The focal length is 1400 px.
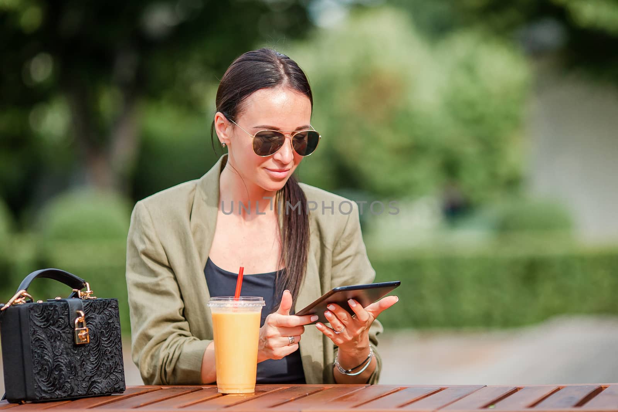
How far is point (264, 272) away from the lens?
495 centimetres

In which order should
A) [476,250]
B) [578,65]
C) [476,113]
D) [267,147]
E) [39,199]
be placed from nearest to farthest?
[267,147] → [476,250] → [578,65] → [39,199] → [476,113]

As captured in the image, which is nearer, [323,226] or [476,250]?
[323,226]

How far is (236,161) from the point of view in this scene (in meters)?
4.77

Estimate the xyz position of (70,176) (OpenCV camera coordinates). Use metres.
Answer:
(-6.64, -0.82, 39.06)

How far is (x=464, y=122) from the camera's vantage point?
62.9 m

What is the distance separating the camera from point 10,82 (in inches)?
1038

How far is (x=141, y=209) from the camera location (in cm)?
486

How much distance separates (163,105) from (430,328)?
14.4 meters

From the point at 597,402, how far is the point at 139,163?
35.7 m

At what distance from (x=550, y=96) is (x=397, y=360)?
40.5 feet

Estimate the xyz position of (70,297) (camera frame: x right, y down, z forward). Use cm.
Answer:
(-69, 27, 407)

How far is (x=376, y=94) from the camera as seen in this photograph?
198 feet

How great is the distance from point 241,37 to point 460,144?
38.4m

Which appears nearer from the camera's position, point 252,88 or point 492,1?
point 252,88

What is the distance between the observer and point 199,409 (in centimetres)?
361

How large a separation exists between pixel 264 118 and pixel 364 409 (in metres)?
1.33

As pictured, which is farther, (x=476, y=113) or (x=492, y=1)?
(x=476, y=113)

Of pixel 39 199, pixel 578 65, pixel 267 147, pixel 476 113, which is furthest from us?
pixel 476 113

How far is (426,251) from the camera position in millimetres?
18844

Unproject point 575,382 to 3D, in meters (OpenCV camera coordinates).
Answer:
(2.33, 1.55, 12.30)

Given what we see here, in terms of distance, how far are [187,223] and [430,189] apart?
194 ft

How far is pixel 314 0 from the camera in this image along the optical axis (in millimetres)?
26391
